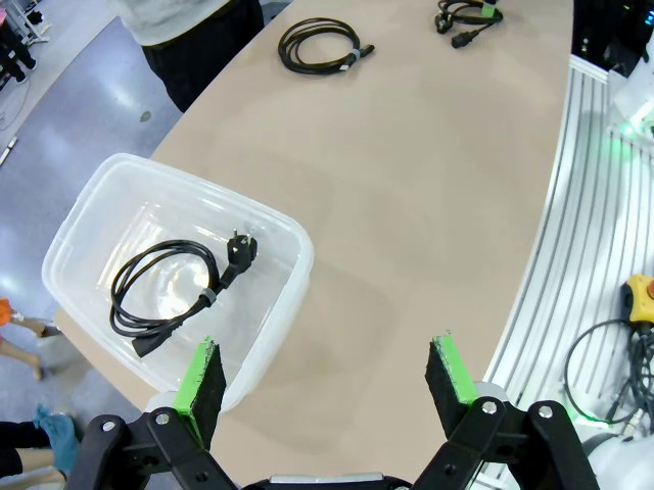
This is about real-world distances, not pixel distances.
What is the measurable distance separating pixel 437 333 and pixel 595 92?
78.2 centimetres

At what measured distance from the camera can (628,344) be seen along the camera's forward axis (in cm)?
48.7

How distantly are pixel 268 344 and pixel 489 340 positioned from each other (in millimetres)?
259

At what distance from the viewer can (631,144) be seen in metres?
0.623

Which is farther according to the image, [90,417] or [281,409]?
[90,417]

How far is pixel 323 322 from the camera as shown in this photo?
437 millimetres

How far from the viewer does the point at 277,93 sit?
0.584 metres

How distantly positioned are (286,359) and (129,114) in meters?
2.130

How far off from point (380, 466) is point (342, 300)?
0.664 ft

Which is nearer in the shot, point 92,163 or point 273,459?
point 273,459

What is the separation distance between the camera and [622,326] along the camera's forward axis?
50.0 cm

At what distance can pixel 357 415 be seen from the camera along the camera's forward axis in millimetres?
392

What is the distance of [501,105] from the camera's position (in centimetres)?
51.9

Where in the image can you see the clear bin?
(278,306)

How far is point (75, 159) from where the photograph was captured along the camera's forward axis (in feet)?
6.187

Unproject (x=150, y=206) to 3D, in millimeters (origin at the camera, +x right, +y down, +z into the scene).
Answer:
(-264, -70, 516)

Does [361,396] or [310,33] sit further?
[310,33]

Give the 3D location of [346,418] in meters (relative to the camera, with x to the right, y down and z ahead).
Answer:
(0.024, 0.188, 0.393)
